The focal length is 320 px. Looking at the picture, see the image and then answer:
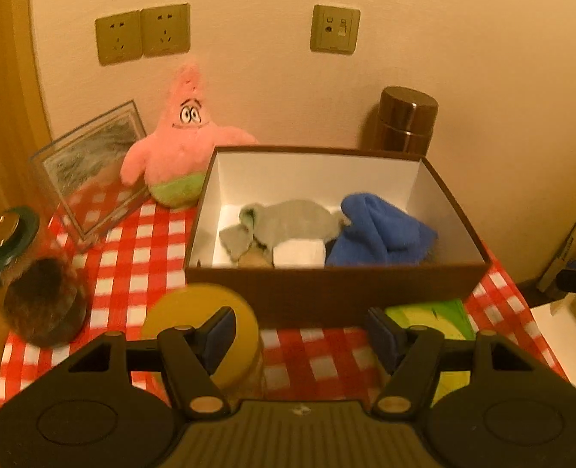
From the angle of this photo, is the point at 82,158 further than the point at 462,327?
Yes

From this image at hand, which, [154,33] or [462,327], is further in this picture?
[154,33]

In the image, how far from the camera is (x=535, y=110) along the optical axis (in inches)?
26.11

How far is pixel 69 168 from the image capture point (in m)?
0.401

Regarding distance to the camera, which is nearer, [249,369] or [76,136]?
[249,369]

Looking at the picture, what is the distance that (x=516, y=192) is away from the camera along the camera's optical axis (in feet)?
2.867

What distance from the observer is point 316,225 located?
0.483 meters

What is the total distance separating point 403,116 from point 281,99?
0.227m

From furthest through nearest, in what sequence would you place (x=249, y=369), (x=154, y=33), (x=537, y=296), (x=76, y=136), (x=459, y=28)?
1. (x=537, y=296)
2. (x=459, y=28)
3. (x=154, y=33)
4. (x=76, y=136)
5. (x=249, y=369)

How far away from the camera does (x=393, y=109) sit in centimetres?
51.1

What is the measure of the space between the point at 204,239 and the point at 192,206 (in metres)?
0.177

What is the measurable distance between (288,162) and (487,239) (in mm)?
902

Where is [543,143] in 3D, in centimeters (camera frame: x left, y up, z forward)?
(-80.7, 29.1, 75.0)

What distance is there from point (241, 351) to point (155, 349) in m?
0.140

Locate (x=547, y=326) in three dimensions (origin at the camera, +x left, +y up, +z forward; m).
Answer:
(-0.820, -0.296, 0.738)

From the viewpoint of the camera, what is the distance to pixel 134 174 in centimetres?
47.2

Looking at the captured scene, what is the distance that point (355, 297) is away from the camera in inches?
13.20

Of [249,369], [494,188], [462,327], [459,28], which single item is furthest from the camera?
[494,188]

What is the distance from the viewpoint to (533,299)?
1.340 meters

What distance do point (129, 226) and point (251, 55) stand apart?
1.192ft

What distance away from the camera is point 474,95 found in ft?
2.026

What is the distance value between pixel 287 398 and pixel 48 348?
0.311 m

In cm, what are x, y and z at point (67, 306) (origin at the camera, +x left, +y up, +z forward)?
(26.1, -8.4, 30.6)
